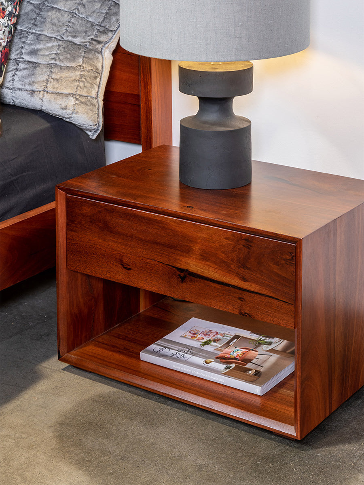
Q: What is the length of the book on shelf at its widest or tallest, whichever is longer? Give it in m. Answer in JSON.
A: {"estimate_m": 0.33}
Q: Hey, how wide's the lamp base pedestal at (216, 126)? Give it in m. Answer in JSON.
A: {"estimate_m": 0.14}
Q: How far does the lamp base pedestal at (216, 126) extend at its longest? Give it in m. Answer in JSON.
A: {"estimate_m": 0.26}
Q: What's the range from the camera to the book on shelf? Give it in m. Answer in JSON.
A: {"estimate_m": 2.17}
